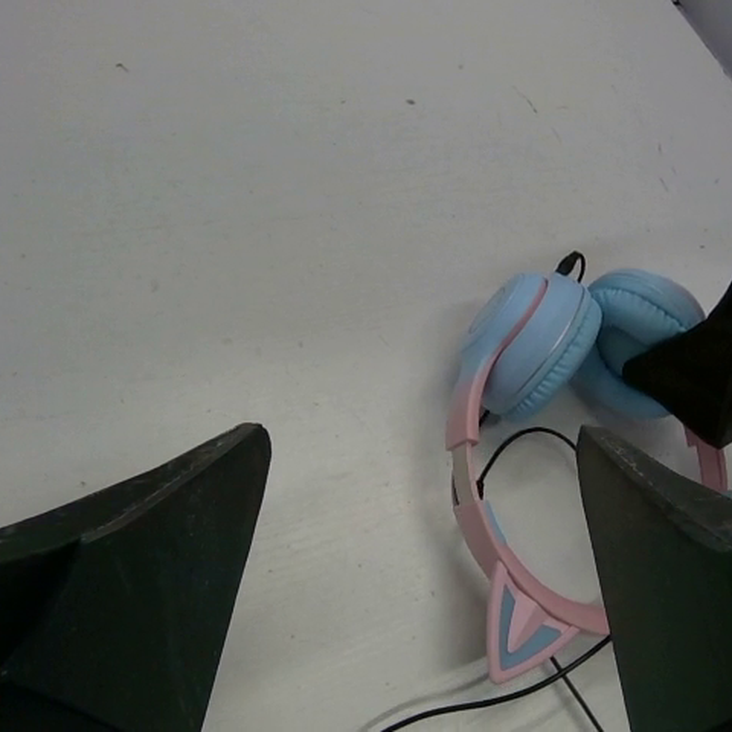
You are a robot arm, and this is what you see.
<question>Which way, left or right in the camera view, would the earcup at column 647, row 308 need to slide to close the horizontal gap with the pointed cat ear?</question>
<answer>left</answer>
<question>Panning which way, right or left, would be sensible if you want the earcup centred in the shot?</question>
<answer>right</answer>
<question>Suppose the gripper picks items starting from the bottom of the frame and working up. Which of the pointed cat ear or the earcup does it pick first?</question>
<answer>the pointed cat ear</answer>
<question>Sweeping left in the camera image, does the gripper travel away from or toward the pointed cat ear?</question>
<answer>away from</answer>
